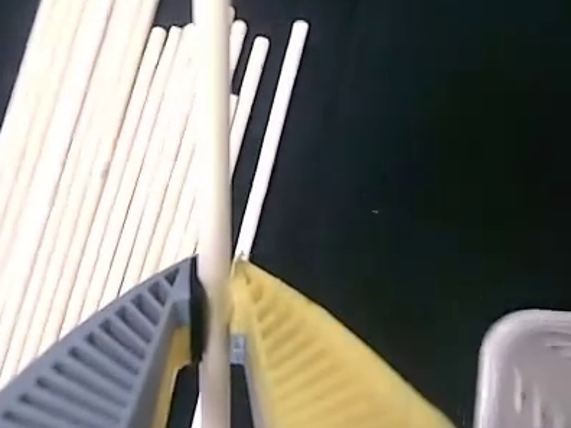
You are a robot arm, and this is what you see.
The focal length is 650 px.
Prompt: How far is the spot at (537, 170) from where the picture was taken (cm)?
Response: 23.9

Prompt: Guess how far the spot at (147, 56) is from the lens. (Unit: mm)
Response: 229

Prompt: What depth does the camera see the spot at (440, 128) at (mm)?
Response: 236

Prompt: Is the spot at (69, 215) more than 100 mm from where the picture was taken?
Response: Yes

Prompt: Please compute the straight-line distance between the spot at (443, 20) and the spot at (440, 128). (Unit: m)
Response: 0.038

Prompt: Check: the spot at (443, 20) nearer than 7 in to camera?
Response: No

